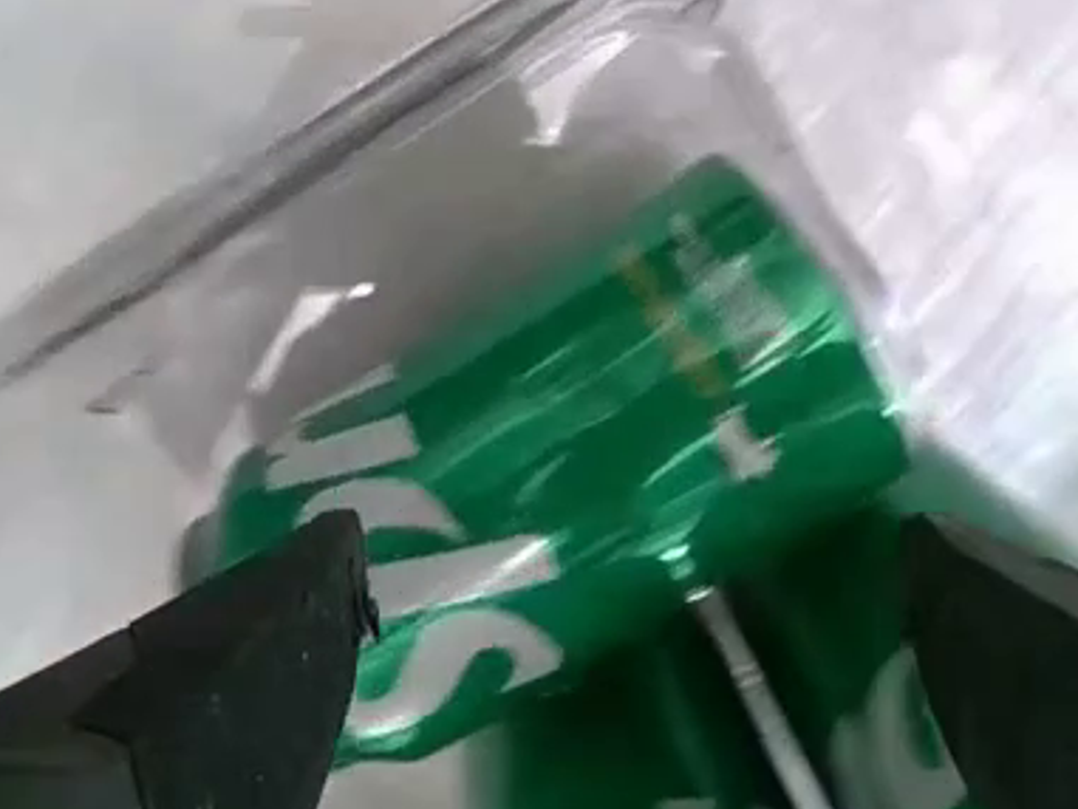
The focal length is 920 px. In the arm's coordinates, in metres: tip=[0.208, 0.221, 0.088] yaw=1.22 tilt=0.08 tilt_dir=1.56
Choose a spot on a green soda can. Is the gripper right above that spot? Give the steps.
Green soda can: at (629, 431)
Spot straight below the gripper: (612, 449)
Error right in the picture ≈ 0.002 m
Error up in the picture ≈ 0.002 m
Picture right, in the arm's axes = (cos(yaw), sin(yaw)) = (cos(1.22), sin(1.22)) = (0.344, 0.939)
Picture up, in the arm's axes = (-sin(yaw), cos(yaw)) = (-0.939, 0.344)
Move = error right · picture right + error up · picture up = 0.002 · (0.344, 0.939) + 0.002 · (-0.939, 0.344) = (-0.001, 0.003) m
New position = tip + move = (0.208, 0.221) + (-0.001, 0.003) = (0.207, 0.224) m
Length of the move = √((-0.001)² + 0.003²) = 0.003 m
Lined up (within 0.02 m)? 0.003 < 0.02, so yes
